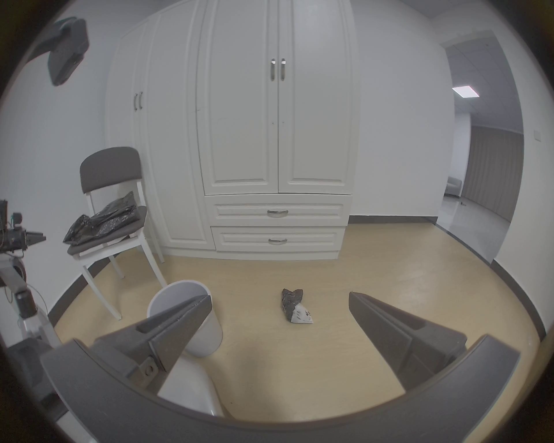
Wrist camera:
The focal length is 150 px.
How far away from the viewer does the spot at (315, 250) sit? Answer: 908 mm
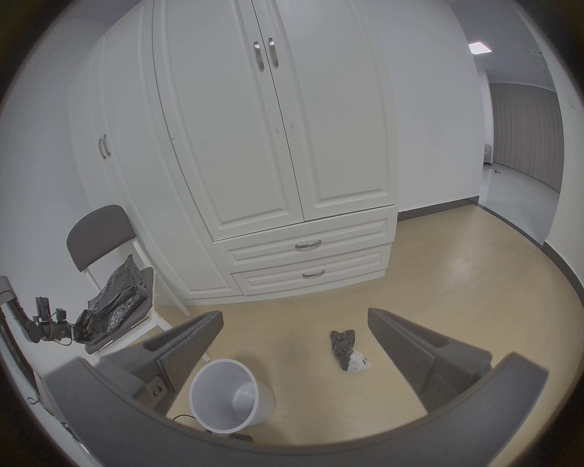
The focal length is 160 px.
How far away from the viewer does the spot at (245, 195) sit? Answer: 552 mm
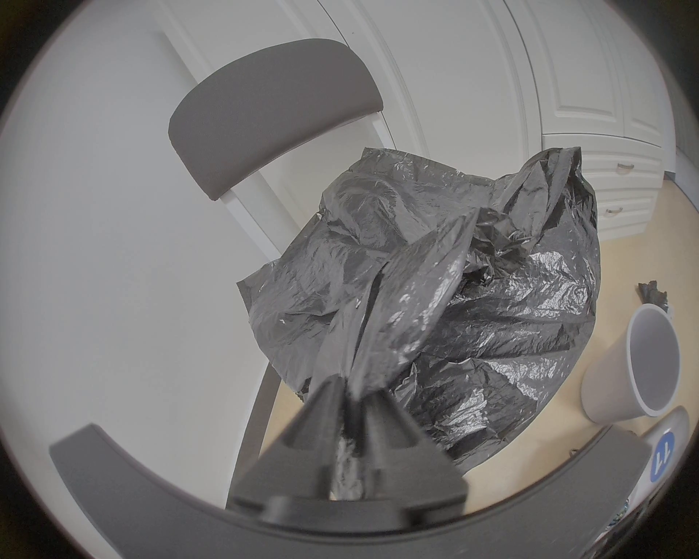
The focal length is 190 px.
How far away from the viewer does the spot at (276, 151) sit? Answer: 262 mm
